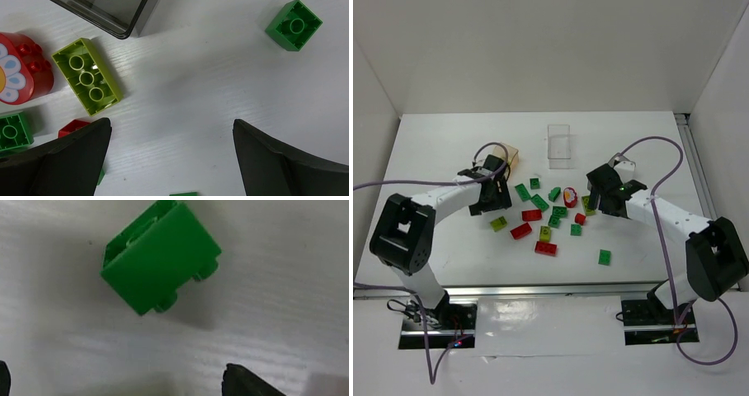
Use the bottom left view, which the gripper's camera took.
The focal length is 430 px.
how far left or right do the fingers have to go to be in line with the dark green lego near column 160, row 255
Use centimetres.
1.6 cm right

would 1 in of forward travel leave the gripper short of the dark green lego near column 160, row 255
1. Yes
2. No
2.

